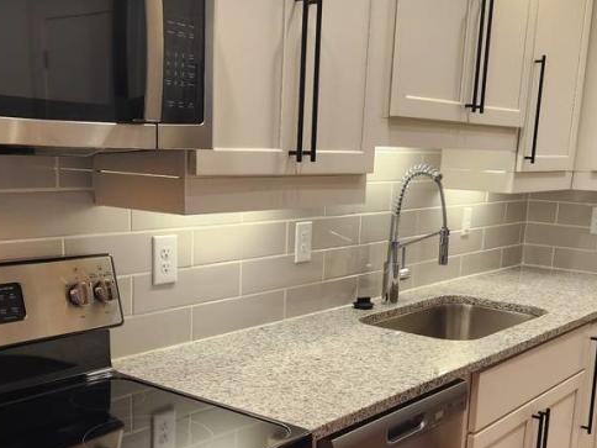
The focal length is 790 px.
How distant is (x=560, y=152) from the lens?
2.94 meters

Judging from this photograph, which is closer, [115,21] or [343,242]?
[115,21]

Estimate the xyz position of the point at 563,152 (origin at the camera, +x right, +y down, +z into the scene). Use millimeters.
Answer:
(965, -255, 2962)

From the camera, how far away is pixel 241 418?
1.45m

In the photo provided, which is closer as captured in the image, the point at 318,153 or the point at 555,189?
the point at 318,153

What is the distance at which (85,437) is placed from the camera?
4.40 feet

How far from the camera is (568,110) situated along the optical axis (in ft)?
9.67

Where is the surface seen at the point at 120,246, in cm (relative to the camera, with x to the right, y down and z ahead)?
(-40, 5, 174)

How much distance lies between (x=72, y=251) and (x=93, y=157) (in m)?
0.20

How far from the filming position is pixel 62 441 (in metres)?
1.32

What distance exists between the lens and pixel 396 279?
253 centimetres

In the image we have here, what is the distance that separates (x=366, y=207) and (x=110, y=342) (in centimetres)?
106

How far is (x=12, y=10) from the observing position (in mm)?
1157

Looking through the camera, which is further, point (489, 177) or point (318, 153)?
point (489, 177)

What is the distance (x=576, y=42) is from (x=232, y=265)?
1.65 m

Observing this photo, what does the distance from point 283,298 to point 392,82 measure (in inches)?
25.8

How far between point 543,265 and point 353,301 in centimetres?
131

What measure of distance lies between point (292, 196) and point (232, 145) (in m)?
0.26

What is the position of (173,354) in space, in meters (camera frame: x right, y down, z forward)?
(-0.30, 0.31, 1.84)

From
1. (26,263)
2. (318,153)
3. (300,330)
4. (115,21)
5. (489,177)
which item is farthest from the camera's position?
(489,177)

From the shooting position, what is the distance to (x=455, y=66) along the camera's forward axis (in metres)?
2.23

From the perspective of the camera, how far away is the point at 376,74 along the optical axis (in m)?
1.96

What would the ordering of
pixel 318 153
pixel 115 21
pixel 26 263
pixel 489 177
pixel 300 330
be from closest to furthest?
1. pixel 115 21
2. pixel 26 263
3. pixel 318 153
4. pixel 300 330
5. pixel 489 177
